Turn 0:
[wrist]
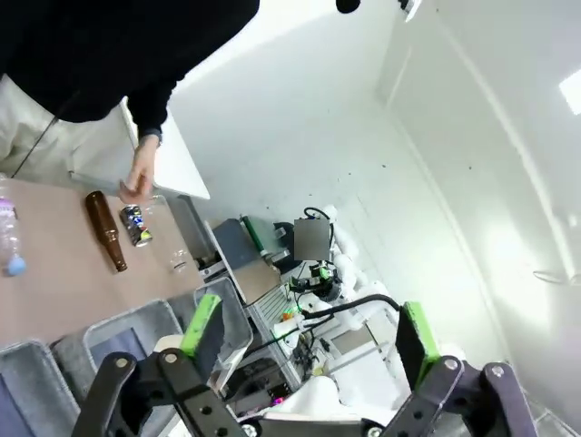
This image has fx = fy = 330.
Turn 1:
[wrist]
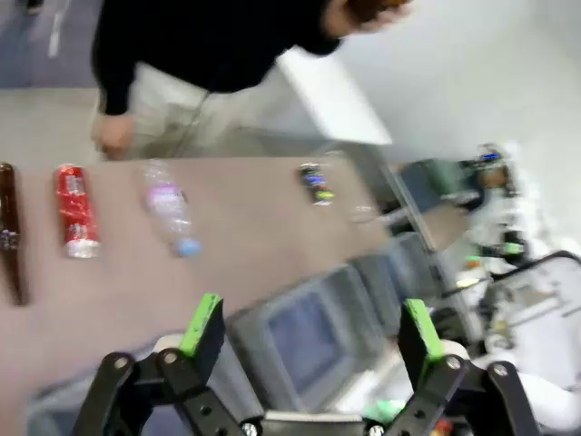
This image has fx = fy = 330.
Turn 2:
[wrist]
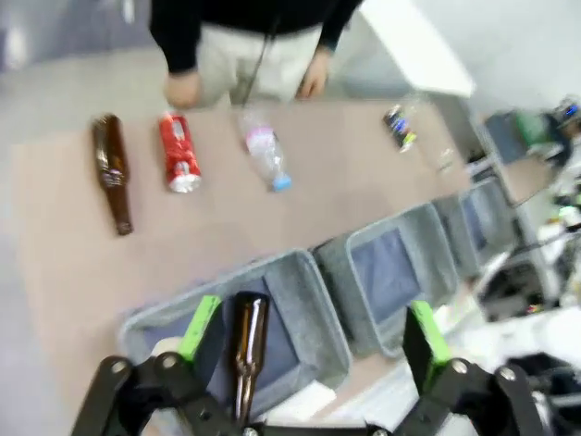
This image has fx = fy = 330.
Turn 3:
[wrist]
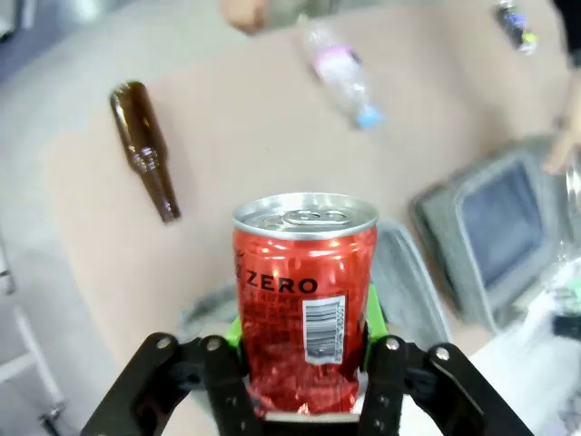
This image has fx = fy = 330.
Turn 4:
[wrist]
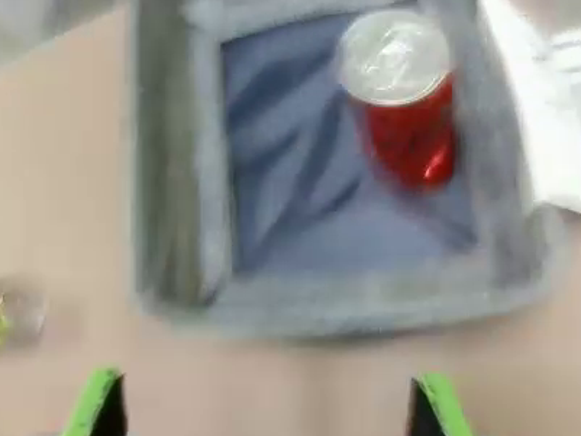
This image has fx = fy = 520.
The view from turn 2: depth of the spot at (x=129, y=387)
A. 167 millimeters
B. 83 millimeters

B

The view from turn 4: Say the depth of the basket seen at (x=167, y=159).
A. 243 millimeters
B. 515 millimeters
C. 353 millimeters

C

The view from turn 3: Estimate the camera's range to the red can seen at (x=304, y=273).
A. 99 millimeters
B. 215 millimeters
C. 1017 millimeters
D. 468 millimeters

A

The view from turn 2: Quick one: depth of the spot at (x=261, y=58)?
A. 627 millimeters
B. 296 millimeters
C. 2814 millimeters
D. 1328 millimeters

A

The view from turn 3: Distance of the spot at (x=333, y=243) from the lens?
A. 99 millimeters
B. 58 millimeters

A

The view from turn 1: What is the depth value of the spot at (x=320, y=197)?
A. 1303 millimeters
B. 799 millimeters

B

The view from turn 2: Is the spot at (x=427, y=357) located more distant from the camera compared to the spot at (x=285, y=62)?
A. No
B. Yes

A

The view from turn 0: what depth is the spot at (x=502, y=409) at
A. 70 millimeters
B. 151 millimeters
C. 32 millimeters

A

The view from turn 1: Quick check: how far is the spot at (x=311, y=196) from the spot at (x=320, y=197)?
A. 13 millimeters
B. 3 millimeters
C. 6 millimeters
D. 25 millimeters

D

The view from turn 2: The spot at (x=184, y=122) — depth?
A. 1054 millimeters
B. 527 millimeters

B

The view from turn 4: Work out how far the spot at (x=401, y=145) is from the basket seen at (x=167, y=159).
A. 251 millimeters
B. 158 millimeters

B

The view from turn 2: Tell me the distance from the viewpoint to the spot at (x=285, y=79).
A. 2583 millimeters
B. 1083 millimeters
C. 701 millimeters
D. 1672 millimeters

C

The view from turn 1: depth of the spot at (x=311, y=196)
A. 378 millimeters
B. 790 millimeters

B

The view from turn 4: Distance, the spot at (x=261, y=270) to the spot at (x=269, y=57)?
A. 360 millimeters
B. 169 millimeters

B

